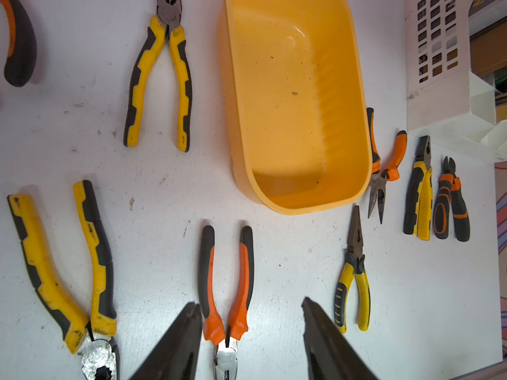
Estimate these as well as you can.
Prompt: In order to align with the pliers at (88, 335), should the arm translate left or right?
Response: I'm going with left.

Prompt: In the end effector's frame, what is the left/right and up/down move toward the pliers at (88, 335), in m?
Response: The gripper should go 0.131 metres to the left and 0.088 metres down.

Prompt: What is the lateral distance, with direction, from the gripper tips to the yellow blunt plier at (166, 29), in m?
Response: Roughly 0.084 metres to the left.

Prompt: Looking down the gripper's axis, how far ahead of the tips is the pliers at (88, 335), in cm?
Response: The pliers at (88, 335): 4.6 centimetres.

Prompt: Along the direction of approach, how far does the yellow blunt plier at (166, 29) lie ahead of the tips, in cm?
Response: Around 19.8 centimetres to go.

